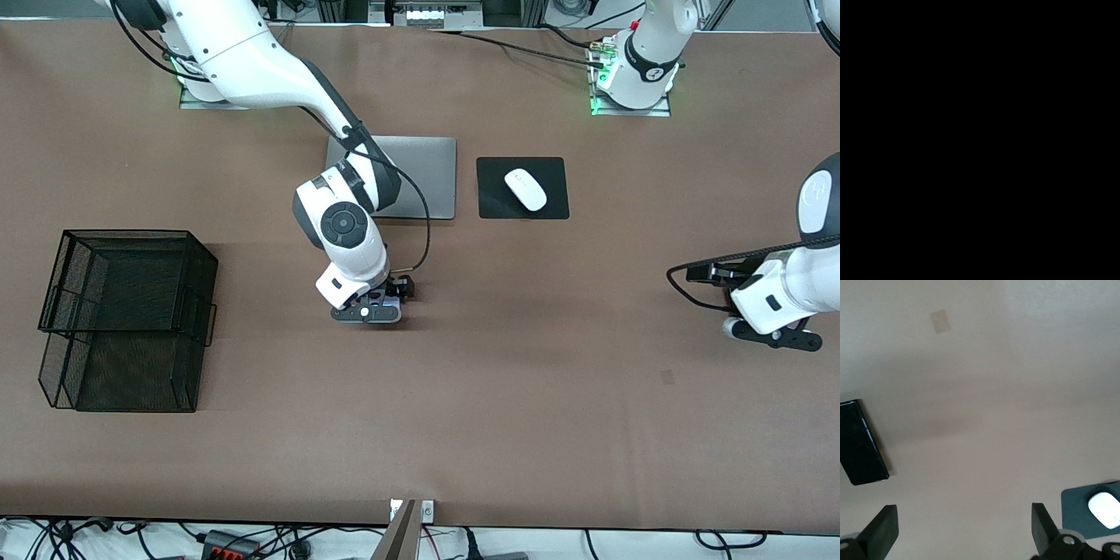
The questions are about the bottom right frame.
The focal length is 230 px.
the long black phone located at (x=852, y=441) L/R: left
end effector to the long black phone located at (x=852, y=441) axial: 23 centimeters
